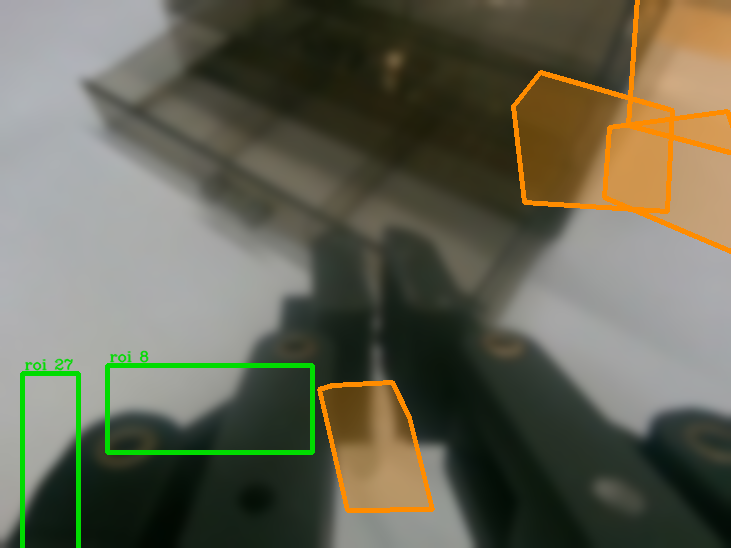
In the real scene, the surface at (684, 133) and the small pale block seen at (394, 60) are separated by 6 inches, point to point.
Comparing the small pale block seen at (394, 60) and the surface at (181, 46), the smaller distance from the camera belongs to the small pale block seen at (394, 60).
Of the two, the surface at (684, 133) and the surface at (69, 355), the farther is the surface at (684, 133).
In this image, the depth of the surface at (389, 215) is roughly 9 inches.
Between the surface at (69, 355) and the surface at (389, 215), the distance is 6 inches.
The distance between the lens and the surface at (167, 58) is 11 inches.
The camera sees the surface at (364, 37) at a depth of 8 inches.
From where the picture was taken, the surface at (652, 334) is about 8 inches away.
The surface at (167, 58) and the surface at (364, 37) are 5 inches apart.
